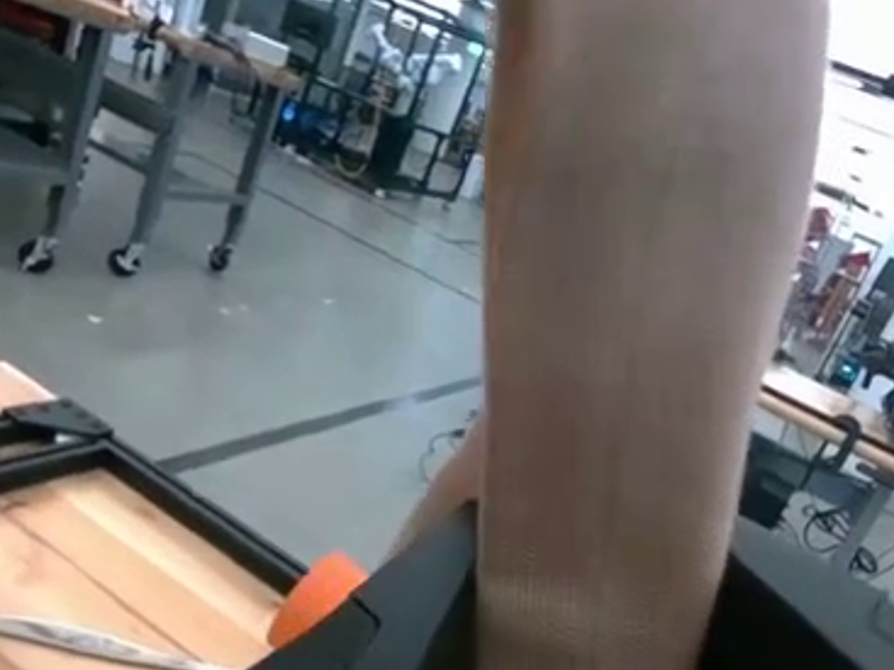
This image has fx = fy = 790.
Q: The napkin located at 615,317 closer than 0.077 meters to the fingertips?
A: yep
